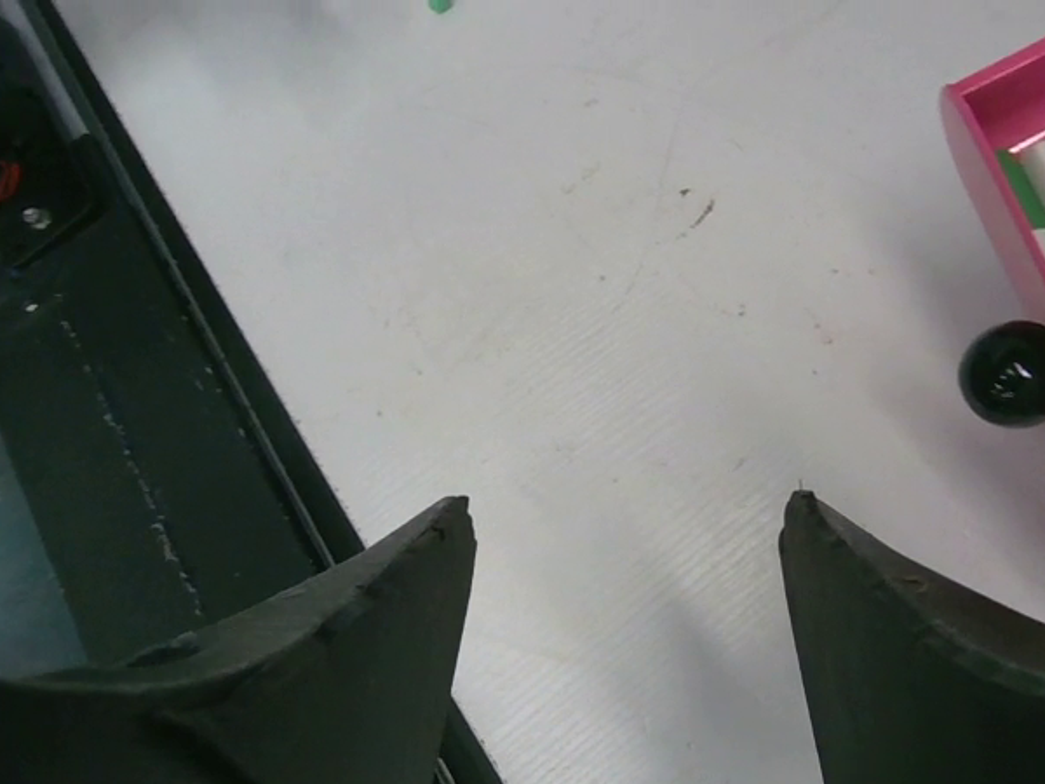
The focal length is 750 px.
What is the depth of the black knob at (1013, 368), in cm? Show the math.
True size ≈ 2.9 cm
Edge pixels: (999, 325), (1032, 424)
Size in pixels = √((1032 - 999)² + (424 - 325)²) = 104 px
Distance from the camera = focal length · true size / size in pixels = 750 · 2.9 / 104 = 20.9 cm
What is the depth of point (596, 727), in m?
0.33
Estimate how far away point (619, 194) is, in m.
0.39
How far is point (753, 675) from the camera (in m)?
0.32
